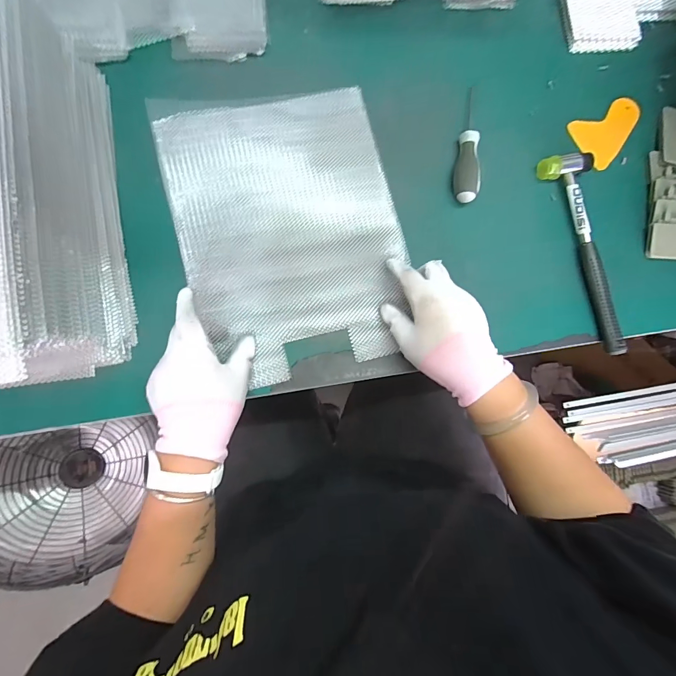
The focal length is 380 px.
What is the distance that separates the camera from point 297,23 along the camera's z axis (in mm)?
481

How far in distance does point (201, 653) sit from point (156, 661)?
0.044m

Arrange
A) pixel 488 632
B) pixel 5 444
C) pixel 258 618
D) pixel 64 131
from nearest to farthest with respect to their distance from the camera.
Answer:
pixel 488 632 → pixel 258 618 → pixel 64 131 → pixel 5 444

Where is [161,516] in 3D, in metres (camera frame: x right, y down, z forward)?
(-0.159, 0.161, 0.347)

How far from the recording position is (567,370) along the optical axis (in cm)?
111.0

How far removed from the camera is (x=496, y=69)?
1.649 ft

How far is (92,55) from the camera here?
43.3cm

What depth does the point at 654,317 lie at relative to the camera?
0.540 meters

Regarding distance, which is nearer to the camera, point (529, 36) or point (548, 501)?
point (548, 501)

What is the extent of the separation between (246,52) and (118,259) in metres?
0.288

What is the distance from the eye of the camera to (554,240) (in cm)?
47.7

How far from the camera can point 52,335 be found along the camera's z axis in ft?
0.992

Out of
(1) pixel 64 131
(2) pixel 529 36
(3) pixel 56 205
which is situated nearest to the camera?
(3) pixel 56 205

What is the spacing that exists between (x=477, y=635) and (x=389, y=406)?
1.168ft

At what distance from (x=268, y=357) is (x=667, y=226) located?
497 millimetres

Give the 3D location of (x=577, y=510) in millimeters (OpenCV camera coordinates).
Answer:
(218, 156, 349)

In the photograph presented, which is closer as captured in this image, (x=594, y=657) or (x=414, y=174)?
(x=594, y=657)

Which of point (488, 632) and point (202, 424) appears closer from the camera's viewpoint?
point (488, 632)

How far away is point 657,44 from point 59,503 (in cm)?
123.6

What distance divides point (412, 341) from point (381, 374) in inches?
2.45

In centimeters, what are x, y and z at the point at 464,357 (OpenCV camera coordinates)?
(12.0, 1.8, 36.6)

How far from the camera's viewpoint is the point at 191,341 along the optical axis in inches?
14.41

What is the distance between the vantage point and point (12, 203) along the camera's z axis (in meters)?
0.281
